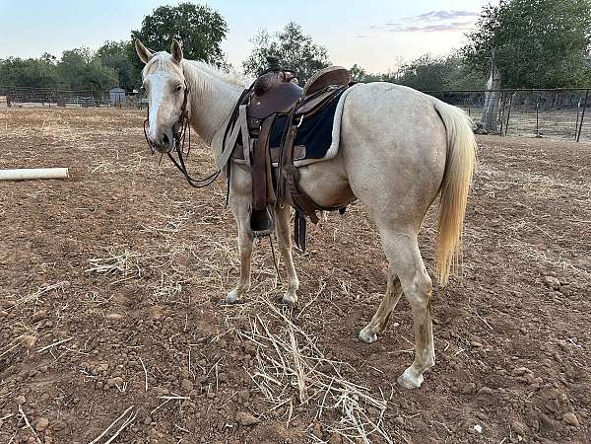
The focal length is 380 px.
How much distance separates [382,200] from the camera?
2119 millimetres

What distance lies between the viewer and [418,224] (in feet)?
7.11

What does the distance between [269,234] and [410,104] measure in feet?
4.61

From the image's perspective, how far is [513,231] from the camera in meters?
4.68

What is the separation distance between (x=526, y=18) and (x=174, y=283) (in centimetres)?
2352

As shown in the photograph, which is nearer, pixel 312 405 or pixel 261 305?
pixel 312 405

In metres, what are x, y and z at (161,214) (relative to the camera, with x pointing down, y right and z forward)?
(-0.10, -1.80, 5.11)

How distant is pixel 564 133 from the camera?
16.1 m

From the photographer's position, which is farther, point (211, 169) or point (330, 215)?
point (211, 169)

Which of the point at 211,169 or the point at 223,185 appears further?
the point at 211,169

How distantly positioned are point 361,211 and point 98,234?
137 inches

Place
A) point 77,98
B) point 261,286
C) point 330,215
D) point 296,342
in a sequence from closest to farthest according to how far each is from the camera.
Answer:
point 296,342 < point 261,286 < point 330,215 < point 77,98

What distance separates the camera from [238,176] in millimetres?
2842

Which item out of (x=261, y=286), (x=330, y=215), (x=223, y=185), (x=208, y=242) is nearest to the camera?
(x=261, y=286)

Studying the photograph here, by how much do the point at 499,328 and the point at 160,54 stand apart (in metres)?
3.12

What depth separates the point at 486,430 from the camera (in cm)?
200

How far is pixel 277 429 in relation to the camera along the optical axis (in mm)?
1974

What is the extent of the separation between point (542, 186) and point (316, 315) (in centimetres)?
550

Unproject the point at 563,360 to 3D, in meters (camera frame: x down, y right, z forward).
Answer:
(0.90, 1.74, 2.48)

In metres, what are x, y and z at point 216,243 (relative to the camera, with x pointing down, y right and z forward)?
(0.24, -0.89, 4.29)

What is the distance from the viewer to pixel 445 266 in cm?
243

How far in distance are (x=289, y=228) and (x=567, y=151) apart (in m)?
10.7

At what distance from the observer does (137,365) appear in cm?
240
